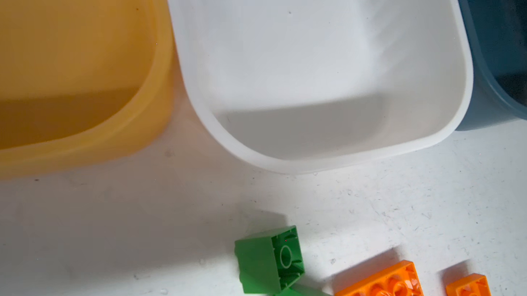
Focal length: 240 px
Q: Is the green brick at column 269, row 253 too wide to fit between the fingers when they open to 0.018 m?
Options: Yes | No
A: Yes
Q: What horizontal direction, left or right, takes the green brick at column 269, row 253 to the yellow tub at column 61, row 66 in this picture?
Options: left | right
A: left
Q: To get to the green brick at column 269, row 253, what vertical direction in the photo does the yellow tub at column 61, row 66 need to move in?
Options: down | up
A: down
